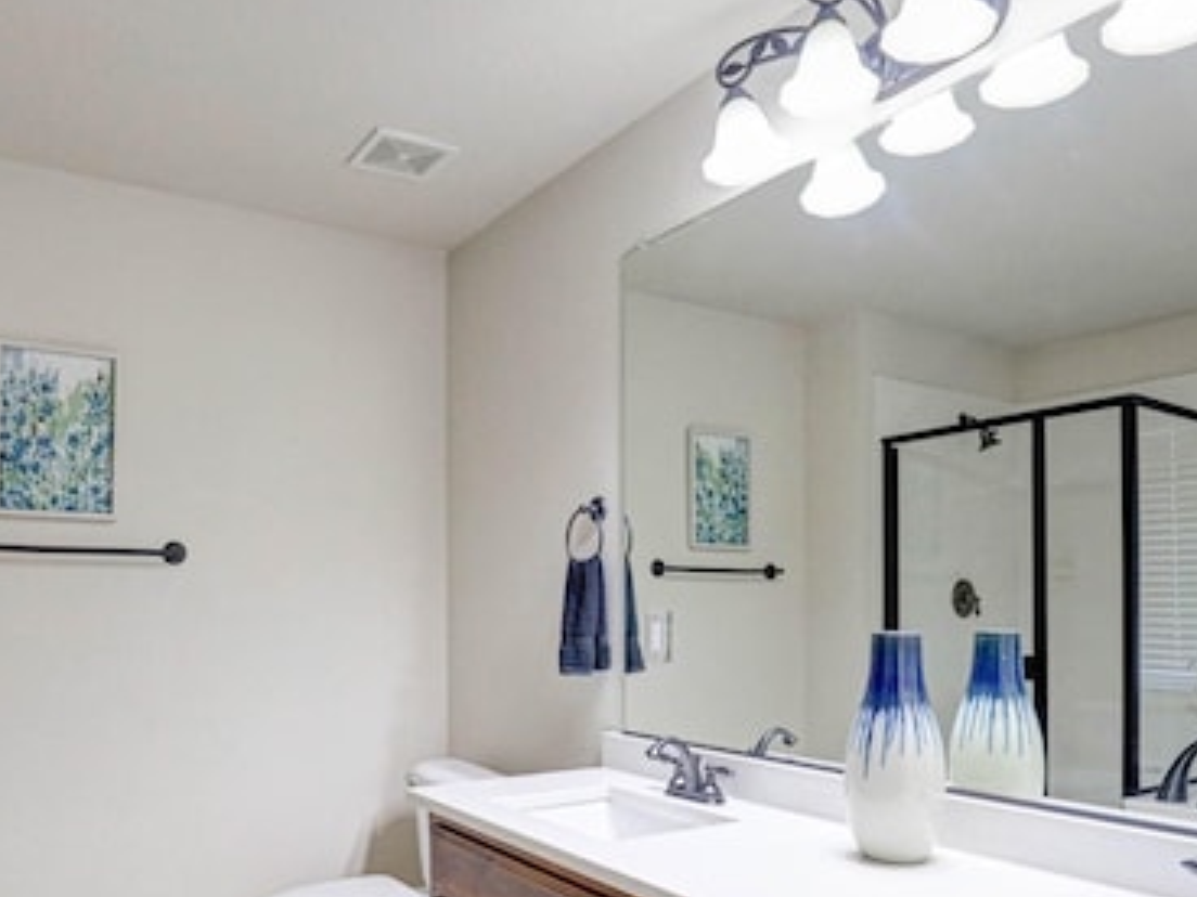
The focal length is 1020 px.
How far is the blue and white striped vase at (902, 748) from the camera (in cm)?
156.3
